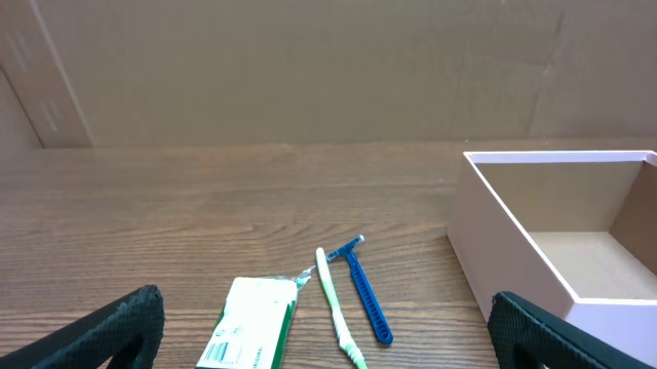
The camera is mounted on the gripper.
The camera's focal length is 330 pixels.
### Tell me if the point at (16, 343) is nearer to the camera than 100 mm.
no

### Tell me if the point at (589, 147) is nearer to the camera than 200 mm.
no

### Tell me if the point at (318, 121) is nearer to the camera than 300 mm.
no

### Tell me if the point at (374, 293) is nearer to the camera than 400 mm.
yes

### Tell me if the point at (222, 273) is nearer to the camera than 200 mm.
no

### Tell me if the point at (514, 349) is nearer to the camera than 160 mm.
yes

